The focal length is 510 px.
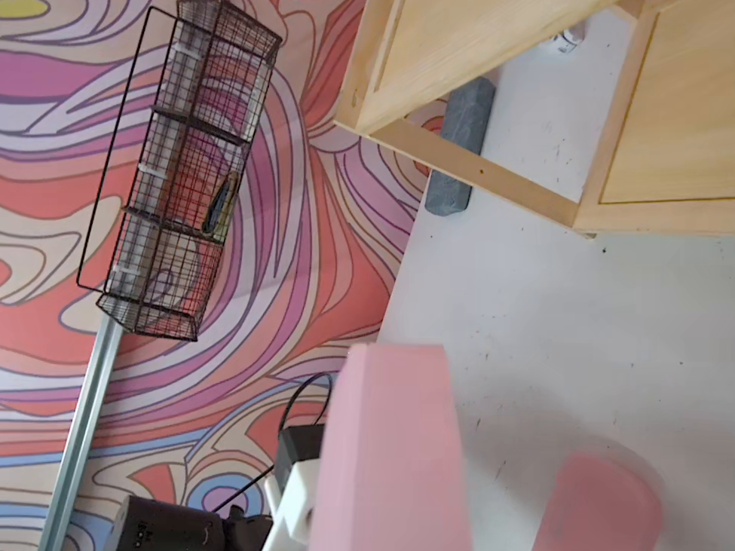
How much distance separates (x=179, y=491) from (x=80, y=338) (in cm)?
26.3

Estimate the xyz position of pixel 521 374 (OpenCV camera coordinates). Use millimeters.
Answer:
(141, 86, 451)

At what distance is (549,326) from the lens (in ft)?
1.43

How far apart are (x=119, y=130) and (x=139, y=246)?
142mm

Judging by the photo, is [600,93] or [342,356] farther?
[342,356]

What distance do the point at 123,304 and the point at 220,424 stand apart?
224mm

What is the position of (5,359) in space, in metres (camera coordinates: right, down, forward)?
(-0.470, 0.104, 0.683)

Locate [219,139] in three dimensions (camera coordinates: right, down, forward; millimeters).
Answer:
(-196, -167, 704)

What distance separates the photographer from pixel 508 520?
409 mm

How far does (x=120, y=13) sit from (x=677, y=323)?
27.94 inches

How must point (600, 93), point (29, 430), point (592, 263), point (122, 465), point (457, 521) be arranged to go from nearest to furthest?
point (457, 521)
point (592, 263)
point (600, 93)
point (29, 430)
point (122, 465)

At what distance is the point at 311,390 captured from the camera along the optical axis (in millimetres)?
821

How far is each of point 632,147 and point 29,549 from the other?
0.88m

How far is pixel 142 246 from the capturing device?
2.290ft

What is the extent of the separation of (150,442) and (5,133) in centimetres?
42.4

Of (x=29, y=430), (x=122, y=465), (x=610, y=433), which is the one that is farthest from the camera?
(x=122, y=465)

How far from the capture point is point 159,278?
714 mm

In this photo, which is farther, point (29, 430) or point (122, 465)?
point (122, 465)

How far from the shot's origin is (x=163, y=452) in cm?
77.0

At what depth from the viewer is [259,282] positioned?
30.66 inches

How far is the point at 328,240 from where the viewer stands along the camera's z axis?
0.80 metres

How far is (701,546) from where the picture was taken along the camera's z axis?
0.26 meters

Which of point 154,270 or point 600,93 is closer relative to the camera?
point 600,93
